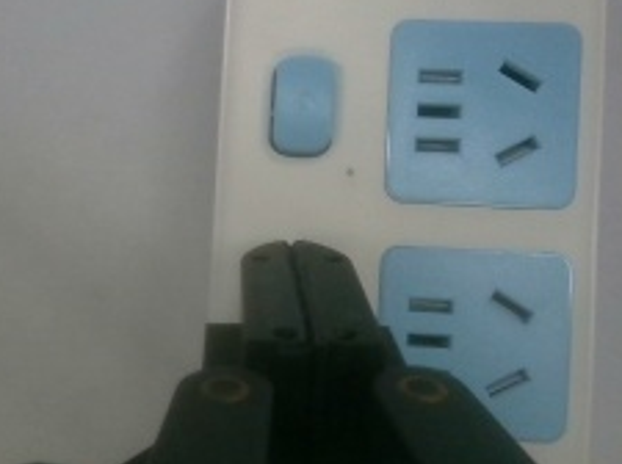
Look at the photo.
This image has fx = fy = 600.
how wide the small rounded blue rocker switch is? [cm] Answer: 1.2 centimeters, roughly.
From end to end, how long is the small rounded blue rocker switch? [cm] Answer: Maybe 1.9 centimeters.
